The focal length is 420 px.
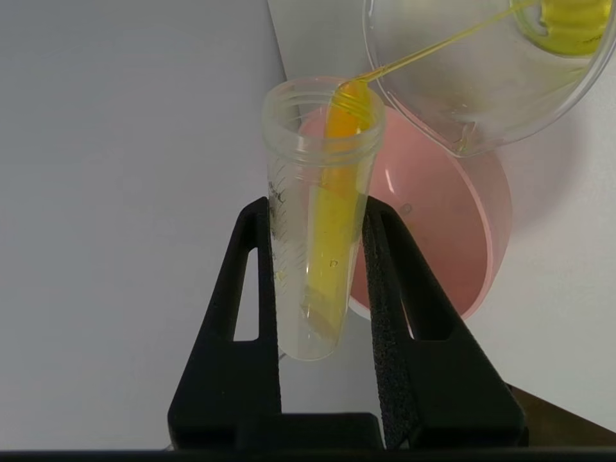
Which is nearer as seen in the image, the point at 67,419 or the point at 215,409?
the point at 215,409

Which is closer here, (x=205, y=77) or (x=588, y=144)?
(x=588, y=144)

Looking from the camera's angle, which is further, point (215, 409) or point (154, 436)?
point (154, 436)

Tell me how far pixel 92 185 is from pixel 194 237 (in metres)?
0.087

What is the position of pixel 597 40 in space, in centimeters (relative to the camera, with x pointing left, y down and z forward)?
(-13.1, -8.6, 19.4)

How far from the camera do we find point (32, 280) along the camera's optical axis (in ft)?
0.832

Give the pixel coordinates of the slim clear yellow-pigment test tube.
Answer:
(319, 217)

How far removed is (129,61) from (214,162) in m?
0.094

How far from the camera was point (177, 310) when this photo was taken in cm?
32.8

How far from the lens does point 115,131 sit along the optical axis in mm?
269

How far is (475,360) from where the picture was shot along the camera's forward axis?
72 millimetres

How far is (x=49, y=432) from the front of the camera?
27.8cm

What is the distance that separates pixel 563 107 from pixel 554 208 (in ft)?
0.204

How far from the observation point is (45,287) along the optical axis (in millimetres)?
259

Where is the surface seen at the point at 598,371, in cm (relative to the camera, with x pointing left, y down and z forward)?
(-18.9, 9.2, 28.1)

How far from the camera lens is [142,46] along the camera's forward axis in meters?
0.269

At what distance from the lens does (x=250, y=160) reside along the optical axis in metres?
0.347

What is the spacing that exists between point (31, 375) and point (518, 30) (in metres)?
0.355
